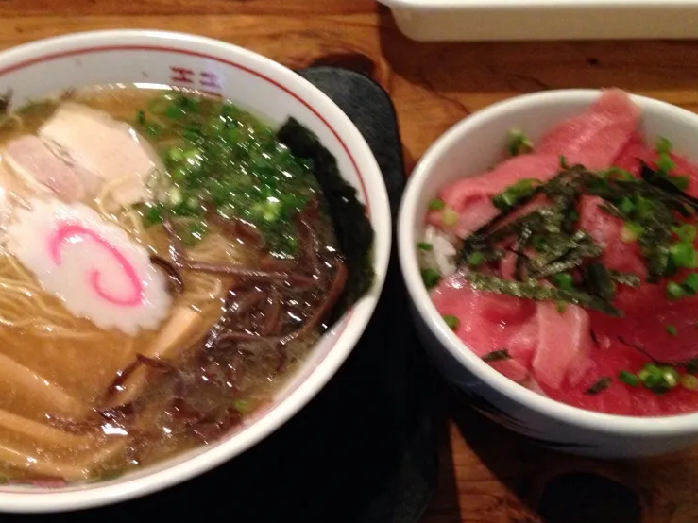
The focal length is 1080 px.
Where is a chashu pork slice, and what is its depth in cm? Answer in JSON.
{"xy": [102, 152], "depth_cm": 45.0}
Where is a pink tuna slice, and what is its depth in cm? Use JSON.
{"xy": [544, 162], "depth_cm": 41.2}
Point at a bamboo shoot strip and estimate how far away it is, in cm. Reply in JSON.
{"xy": [19, 451], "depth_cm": 38.9}
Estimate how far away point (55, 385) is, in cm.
40.9
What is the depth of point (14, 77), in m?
0.442
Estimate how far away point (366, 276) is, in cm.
37.9
